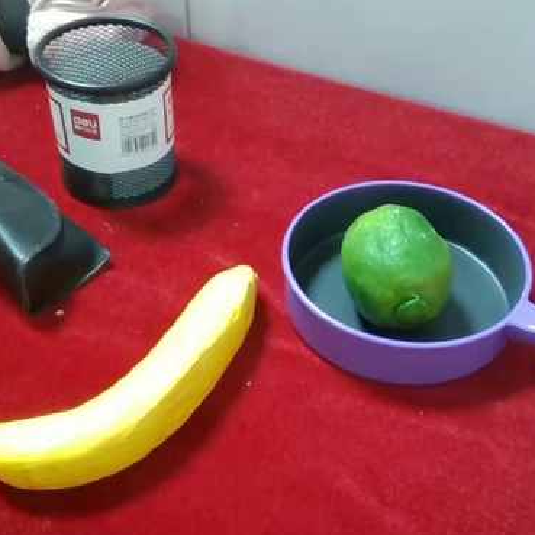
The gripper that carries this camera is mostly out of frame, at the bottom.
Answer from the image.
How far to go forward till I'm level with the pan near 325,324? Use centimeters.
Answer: 34.5
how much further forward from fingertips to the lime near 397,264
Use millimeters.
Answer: 353
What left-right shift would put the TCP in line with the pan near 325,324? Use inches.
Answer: 1.9 right
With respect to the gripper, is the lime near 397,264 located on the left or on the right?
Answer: right
